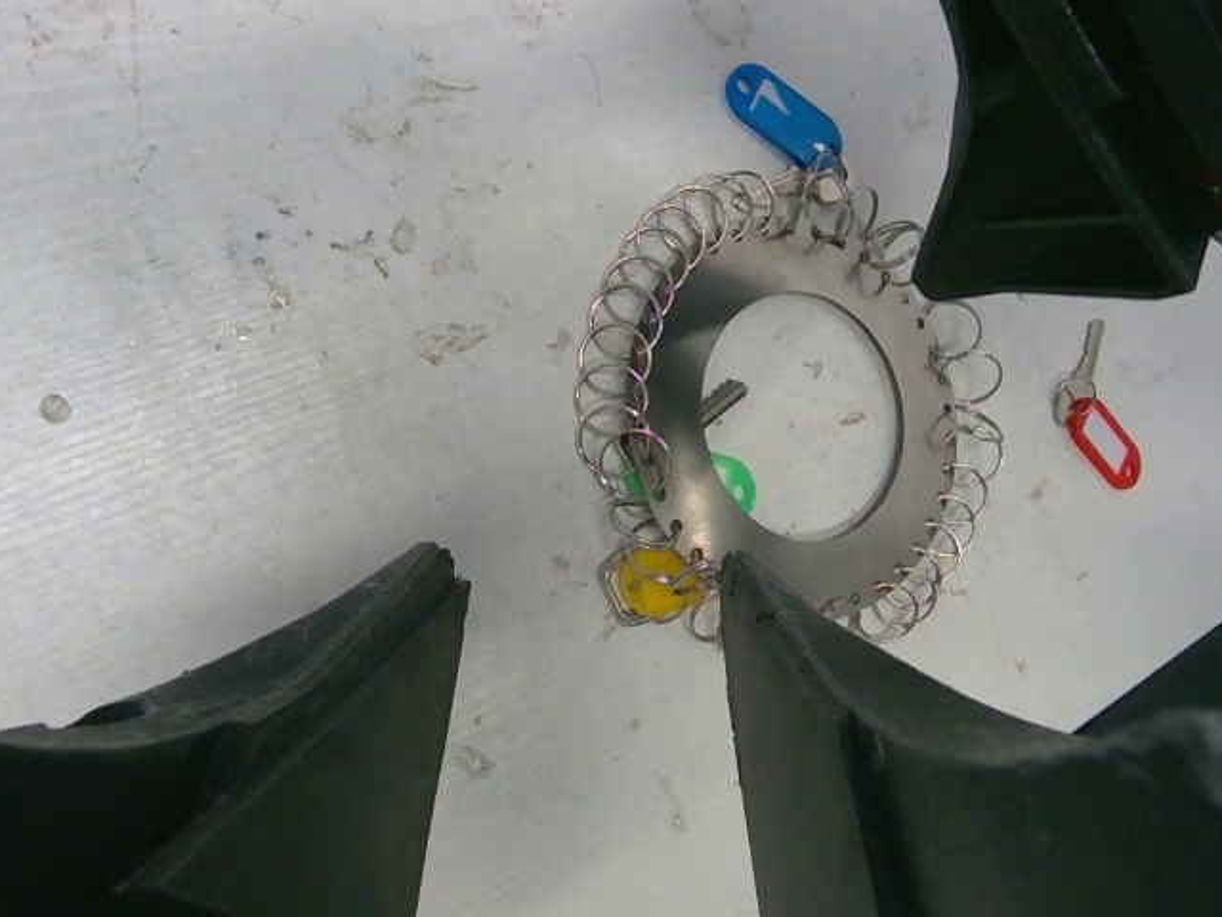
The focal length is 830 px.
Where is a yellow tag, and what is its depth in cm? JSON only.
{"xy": [655, 564], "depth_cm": 26.0}
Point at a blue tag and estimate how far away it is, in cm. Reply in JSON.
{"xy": [768, 104], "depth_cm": 28.7}
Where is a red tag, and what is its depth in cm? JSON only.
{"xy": [1098, 434], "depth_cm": 34.7}
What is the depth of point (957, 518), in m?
0.32
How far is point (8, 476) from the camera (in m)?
0.20
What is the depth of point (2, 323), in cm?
20.0
